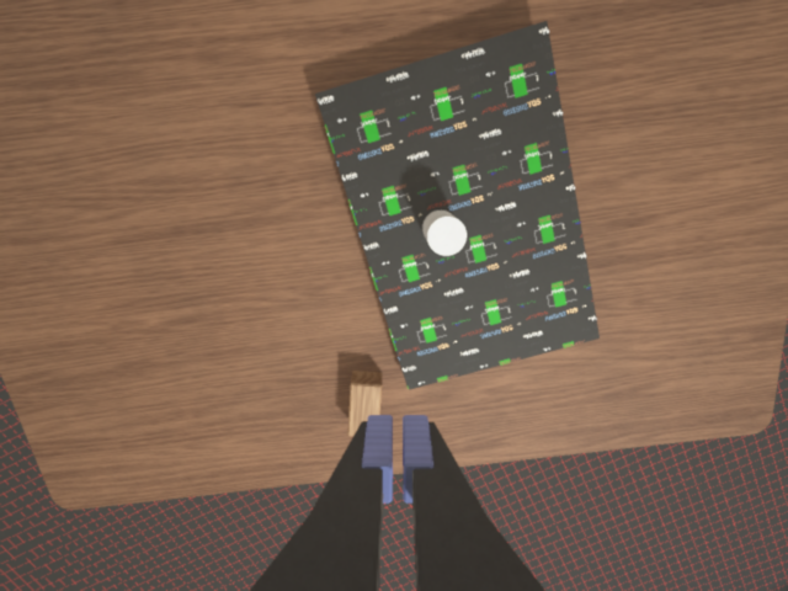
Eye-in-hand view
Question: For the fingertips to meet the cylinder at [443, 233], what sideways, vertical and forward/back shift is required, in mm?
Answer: Right: 31 millimeters, up: 23 millimeters, forward: 202 millimeters

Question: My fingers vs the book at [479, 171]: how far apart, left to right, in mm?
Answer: Right: 60 millimeters

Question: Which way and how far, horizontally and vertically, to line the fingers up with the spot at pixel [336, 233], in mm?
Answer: Left: 50 millimeters, up: 14 millimeters

